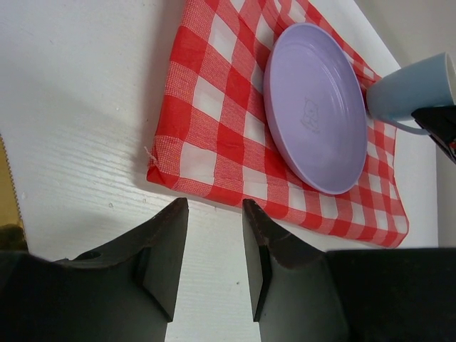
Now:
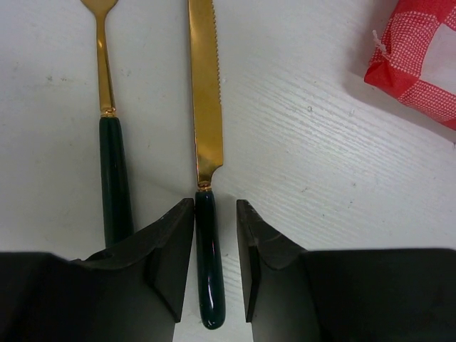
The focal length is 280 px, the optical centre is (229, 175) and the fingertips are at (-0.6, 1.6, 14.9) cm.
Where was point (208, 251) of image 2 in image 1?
out of view
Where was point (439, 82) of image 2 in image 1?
[193, 176]
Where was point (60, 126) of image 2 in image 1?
out of view
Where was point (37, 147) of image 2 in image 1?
out of view
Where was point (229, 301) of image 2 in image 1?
out of view
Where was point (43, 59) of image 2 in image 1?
out of view
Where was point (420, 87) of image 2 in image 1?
[182, 181]
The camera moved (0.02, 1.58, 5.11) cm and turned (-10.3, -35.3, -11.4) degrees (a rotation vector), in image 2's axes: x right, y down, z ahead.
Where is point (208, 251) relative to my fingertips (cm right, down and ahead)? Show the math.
Match in image 1: out of view, so can't triangulate
Depth by eye ≈ 15.1 cm
Right of the camera = (x − centre x) × depth / focal length = (208 − 229) × 15.1 / 280 = -1.1 cm
Down from the camera = (y − centre y) × depth / focal length = (251 − 175) × 15.1 / 280 = 4.1 cm
From the fingertips = (right, down, depth) − fingertips = (-1.1, 4.1, 15.1) − (-0.6, 1.6, 14.9) = (-0.5, 2.5, 0.2) cm
If I closed now, would that point be between the fingertips? maybe
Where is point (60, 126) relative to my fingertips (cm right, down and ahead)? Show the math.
Match in image 1: out of view, so can't triangulate
Depth by eye ≈ 14.4 cm
Right of the camera = (x − centre x) × depth / focal length = (60 − 229) × 14.4 / 280 = -8.7 cm
Down from the camera = (y − centre y) × depth / focal length = (126 − 175) × 14.4 / 280 = -2.5 cm
From the fingertips = (right, down, depth) − fingertips = (-8.7, -2.5, 14.4) − (-0.6, 1.6, 14.9) = (-8.1, -4.1, -0.5) cm
If I closed now, would that point be between the fingertips? no
